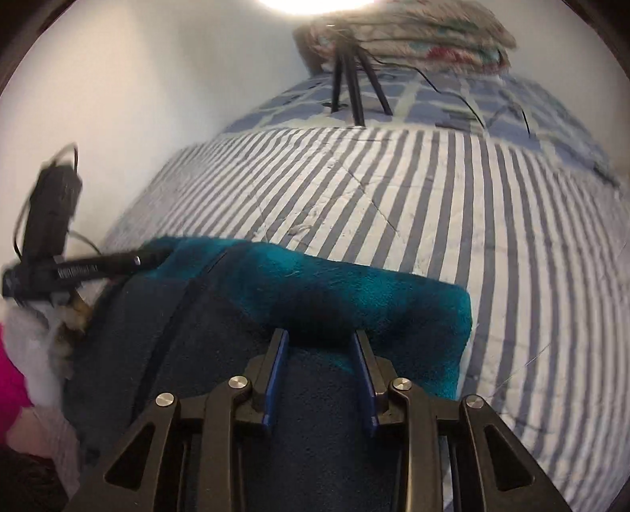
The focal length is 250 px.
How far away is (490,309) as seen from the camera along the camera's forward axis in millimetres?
142

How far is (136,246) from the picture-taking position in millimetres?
308

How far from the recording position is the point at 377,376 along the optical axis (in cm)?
7.8

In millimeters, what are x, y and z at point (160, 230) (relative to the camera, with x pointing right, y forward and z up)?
(-224, 310, 41)

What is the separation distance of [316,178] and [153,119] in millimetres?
448

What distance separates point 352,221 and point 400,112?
30.9cm

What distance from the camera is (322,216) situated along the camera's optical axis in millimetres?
239

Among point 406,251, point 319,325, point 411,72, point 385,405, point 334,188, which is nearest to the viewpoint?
point 385,405

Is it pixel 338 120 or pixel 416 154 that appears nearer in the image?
pixel 416 154

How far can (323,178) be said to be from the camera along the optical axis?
280mm

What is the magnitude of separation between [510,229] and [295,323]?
0.209 meters

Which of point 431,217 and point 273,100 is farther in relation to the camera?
point 273,100

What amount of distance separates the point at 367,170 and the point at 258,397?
0.857 ft

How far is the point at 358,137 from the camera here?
1.068 feet

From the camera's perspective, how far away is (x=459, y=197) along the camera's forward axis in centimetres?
21.2

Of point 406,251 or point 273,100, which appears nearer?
point 406,251

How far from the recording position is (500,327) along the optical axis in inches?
5.19

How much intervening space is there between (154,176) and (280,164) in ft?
1.166

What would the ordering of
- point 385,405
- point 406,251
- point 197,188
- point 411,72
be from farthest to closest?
point 411,72, point 197,188, point 406,251, point 385,405

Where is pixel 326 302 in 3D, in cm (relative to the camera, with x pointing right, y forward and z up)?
(0.6, 12.0, -2.3)

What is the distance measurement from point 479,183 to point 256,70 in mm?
734

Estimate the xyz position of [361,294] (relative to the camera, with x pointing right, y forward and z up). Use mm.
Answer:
(23, 119, -19)

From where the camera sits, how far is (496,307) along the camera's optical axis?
14.1cm
